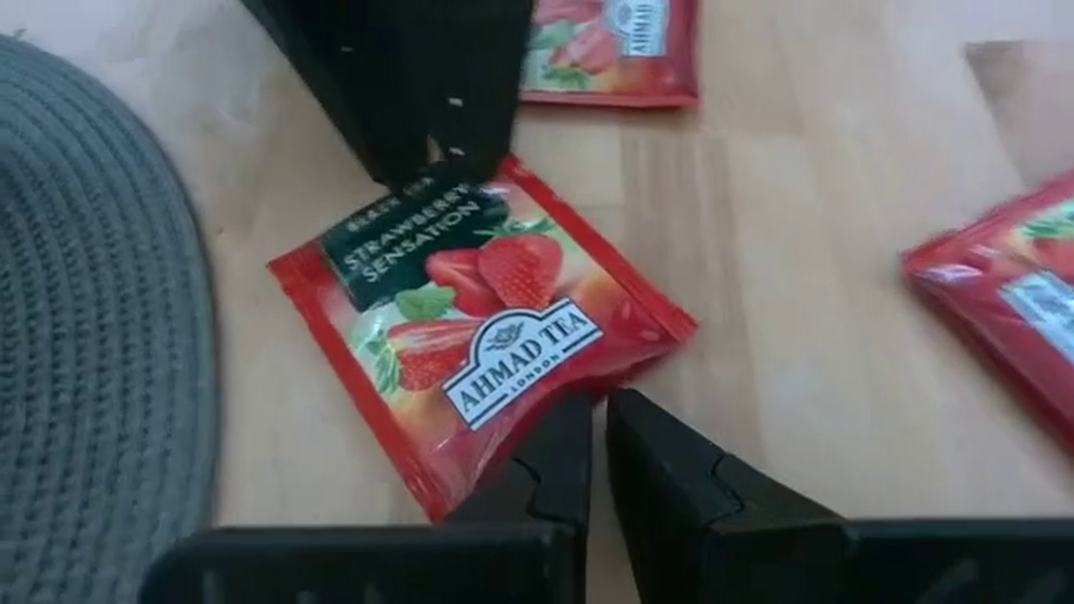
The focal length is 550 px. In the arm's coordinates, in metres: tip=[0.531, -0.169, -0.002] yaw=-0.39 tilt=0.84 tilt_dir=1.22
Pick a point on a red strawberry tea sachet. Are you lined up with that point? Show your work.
Red strawberry tea sachet: pixel (479, 328)
Where the gripper would land if lowered vertically: (591, 401)
Error right in the picture ≈ -0.022 m
Error up in the picture ≈ 0.014 m
Picture right, in the arm's axes = (cos(yaw), sin(yaw)) = (cos(-0.39), sin(-0.39)) = (0.925, -0.380)
Picture up, in the arm's axes = (-sin(yaw), cos(yaw)) = (0.380, 0.925)
Move = error right × picture right + error up × picture up = -0.022 × (0.925, -0.380) + 0.014 × (0.380, 0.925) = (-0.015, 0.021) m
Goal = tip + move = (0.531, -0.169) + (-0.015, 0.021) = (0.516, -0.148) m
Distance to move = √((-0.015)² + 0.021²) = 0.026 m
Lined up (within 0.02 m)? 0.026 ≥ 0.02, so no
